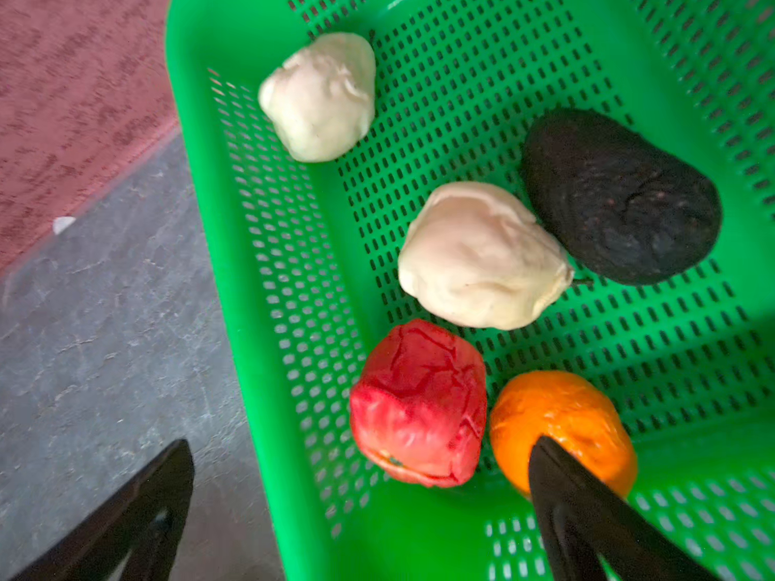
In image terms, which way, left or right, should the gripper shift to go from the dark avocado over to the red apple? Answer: left
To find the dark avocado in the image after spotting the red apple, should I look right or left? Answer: right
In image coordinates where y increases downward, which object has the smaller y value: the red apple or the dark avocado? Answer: the dark avocado
